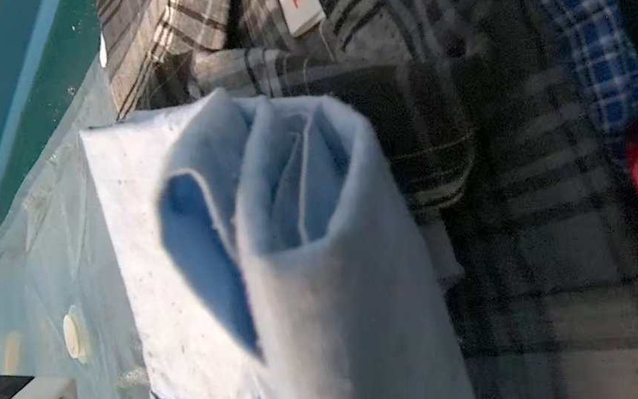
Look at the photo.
Question: Next: depth of point <573, 175> minus depth of point <252, 307>.
Answer: 2.6 cm

Question: What's the distance from my viewpoint to point <577, 386>?
Answer: 11.5 cm

Question: Is point <485, 254> further away from the camera than point <634, 234>? Return a boolean.
Answer: true

Question: What is the distance between the camera and point <447, 87>?
Answer: 11.1 cm

Question: In this picture, how far from the camera is point <550, 282>?
Answer: 11.8 cm

Question: Point <252, 307> is how far from point <485, 254>?
Answer: 7.1 cm

Question: Work out how far point <577, 386> is from point <447, 87>.
Answer: 7.2 cm

